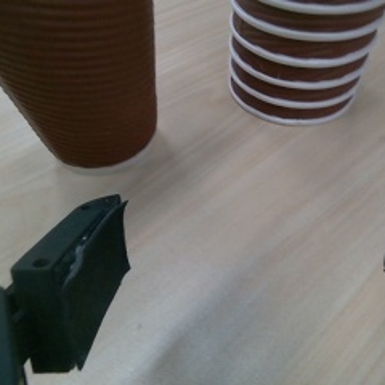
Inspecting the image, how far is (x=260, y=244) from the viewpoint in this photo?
166 mm

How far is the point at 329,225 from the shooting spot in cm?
17.0

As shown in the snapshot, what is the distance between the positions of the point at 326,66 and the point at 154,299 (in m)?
0.146

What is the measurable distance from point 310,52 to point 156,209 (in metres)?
0.114

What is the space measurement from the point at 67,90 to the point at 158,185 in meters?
0.065

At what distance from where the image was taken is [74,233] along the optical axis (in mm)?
80

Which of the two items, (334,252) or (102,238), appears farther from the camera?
(334,252)

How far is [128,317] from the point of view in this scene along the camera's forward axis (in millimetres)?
150

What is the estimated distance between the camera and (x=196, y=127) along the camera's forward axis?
0.714ft

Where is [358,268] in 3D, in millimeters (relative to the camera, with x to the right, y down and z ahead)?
(77, 35, 155)

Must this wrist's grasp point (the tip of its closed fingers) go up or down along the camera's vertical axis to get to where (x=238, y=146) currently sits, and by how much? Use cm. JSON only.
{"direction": "up", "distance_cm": 3.5}

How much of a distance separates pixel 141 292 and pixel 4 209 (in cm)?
8.8

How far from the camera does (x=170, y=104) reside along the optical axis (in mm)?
232

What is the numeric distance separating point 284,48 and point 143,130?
0.087 m

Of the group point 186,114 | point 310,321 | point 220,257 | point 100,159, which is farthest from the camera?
point 186,114

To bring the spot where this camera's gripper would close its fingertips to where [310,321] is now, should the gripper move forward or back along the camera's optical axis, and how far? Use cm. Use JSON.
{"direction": "forward", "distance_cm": 3.1}

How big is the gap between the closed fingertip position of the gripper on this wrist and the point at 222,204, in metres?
0.070

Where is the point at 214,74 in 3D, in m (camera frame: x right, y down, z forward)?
(0.016, -0.085, 0.251)

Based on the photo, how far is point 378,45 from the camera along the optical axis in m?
0.266

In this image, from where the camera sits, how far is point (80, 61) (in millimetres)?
142

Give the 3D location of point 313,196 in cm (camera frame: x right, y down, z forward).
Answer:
(6.5, 0.2, 18.1)

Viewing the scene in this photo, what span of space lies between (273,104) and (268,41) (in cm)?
4.0

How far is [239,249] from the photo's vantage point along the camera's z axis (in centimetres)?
16.5

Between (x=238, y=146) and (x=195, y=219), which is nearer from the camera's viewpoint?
(x=195, y=219)

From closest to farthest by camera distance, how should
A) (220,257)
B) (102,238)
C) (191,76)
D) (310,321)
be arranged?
(102,238) → (310,321) → (220,257) → (191,76)

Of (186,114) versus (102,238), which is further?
(186,114)

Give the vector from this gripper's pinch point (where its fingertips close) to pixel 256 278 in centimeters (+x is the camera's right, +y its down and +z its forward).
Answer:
(1.0, 3.1, 4.4)
